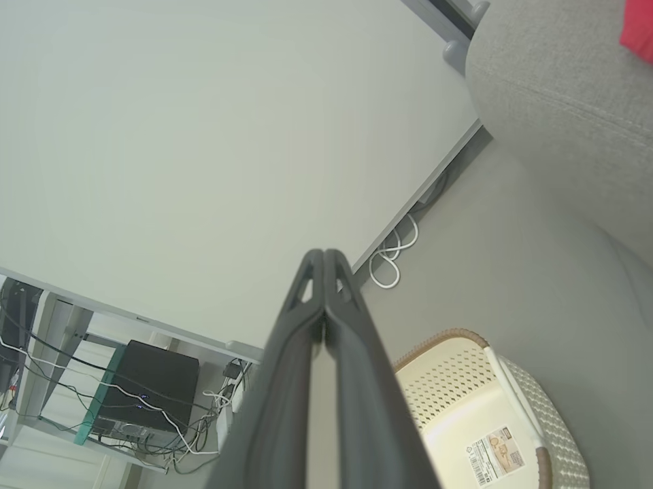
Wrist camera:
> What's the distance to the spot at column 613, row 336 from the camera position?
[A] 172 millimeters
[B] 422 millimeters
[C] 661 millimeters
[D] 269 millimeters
[B] 422 millimeters
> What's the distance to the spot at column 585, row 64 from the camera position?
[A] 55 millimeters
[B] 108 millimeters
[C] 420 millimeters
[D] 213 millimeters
[D] 213 millimeters
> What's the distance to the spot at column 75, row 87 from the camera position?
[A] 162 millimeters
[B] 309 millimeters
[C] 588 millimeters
[C] 588 millimeters
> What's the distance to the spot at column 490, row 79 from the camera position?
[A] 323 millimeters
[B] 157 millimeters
[A] 323 millimeters
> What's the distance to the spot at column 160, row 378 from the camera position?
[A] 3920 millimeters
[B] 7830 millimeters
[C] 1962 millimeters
[C] 1962 millimeters
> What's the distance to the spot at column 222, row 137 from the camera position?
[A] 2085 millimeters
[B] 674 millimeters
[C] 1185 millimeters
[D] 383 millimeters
[B] 674 millimeters
